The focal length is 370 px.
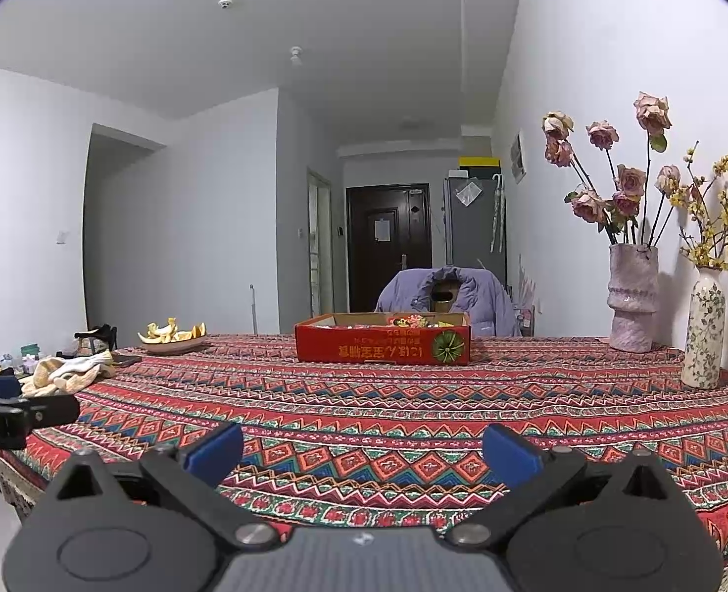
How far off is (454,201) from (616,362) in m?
2.88

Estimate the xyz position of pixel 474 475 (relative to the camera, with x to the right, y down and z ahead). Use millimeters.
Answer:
(94, 148, 273)

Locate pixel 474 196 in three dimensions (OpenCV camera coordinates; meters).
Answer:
(1.009, -0.928, 3.210)

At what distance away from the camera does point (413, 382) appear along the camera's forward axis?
54.8 centimetres

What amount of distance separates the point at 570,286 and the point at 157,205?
147.66 inches

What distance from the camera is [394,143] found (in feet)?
15.57

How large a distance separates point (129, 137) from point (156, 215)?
91.8 centimetres

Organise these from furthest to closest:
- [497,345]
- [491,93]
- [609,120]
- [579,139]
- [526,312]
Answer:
[491,93] > [526,312] > [579,139] > [609,120] > [497,345]

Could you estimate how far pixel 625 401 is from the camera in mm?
394

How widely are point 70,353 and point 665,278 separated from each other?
3.19m

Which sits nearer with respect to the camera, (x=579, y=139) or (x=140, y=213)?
(x=579, y=139)

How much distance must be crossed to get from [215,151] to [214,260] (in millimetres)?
1089

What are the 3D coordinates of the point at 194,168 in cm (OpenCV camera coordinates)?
(-167.6, -131.9, 326.7)

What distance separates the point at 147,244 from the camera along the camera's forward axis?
3.44 m

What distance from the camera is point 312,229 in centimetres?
423.9

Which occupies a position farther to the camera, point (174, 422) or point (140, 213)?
point (140, 213)

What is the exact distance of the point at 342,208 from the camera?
5.16 meters

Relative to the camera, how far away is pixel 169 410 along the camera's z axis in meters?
0.43

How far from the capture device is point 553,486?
64 mm

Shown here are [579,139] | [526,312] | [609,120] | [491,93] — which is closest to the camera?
[609,120]

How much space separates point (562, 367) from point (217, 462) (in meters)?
0.61

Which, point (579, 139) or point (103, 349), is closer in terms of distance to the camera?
point (579, 139)

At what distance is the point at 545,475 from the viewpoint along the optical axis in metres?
0.07
